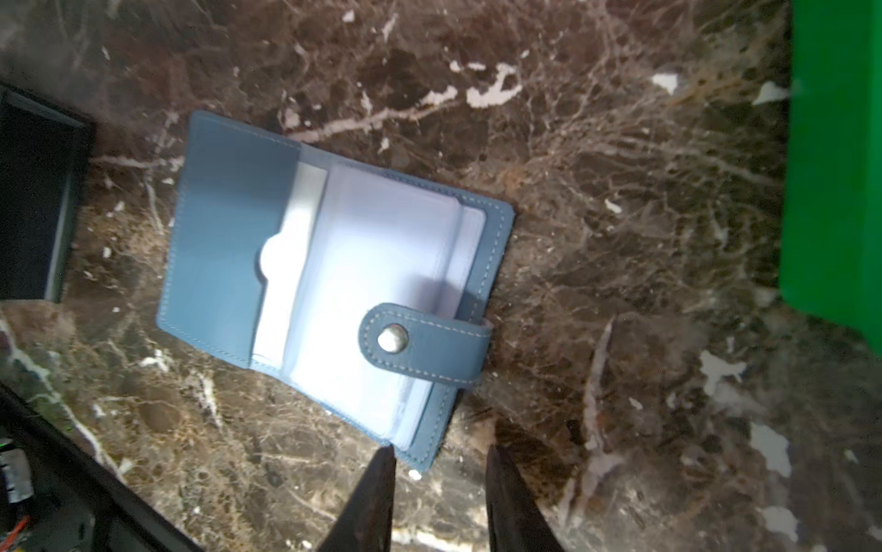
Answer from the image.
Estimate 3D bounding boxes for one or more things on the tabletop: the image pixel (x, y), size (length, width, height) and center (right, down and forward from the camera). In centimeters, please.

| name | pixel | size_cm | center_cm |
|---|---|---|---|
| blue leather card holder | [236, 180] | [16.2, 10.4, 2.9] | [-5.8, 0.0, 13.2] |

